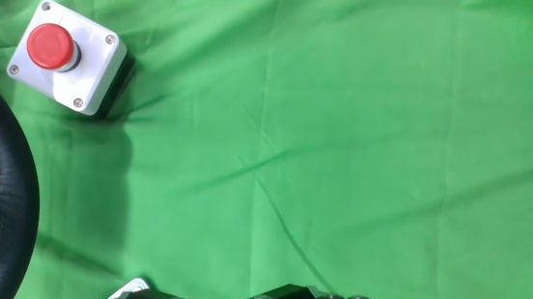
Planning a pinch grasp on the red button near (x=48, y=41): how wide is it?
Roughly 34mm
please estimate depth for the red button near (x=48, y=41)
Roughly 329mm
